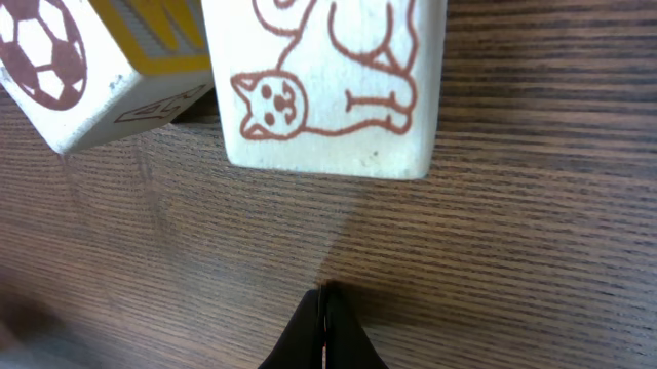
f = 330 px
Input: what is distance between the surface at 594,198 and the surface at 326,232
Output: I get 59 millimetres.
Input: Tell me if the surface at 437,187 is farther away than the surface at 325,285. Yes or no?
Output: no
Input: what depth is the surface at 499,181 at
Output: 70 millimetres from the camera.
